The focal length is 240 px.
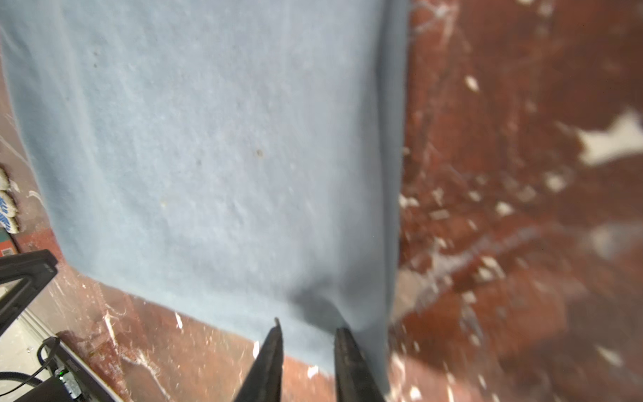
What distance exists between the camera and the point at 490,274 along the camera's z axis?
7.7 centimetres

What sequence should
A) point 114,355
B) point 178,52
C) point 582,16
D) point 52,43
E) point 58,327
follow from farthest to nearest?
point 58,327 → point 114,355 → point 52,43 → point 178,52 → point 582,16

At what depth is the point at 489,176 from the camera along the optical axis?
7.1 centimetres

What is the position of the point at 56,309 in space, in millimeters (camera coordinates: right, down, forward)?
(-378, 145, 313)

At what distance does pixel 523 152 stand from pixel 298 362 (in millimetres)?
125

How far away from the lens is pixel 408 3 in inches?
2.68

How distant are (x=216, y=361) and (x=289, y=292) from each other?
0.103 m

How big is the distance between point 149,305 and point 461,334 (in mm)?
212

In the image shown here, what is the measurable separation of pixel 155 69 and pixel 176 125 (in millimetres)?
20

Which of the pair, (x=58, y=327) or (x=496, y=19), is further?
(x=58, y=327)

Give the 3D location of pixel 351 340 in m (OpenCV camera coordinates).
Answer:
(0.010, 0.045, 0.083)

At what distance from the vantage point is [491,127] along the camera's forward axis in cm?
6.8

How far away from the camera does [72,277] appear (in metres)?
0.248

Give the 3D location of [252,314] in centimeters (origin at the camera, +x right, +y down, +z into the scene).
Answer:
(-3.5, 5.5, 12.0)

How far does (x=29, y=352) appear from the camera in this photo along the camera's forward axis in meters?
0.488

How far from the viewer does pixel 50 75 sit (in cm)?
11.5

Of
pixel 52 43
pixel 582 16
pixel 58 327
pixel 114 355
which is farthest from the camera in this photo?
pixel 58 327

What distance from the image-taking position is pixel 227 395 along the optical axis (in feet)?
0.535

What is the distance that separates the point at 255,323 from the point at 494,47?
137 mm

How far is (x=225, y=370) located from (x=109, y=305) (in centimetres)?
15.9

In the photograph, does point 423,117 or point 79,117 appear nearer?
point 423,117

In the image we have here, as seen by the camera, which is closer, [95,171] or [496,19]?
[496,19]

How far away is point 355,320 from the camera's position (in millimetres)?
95
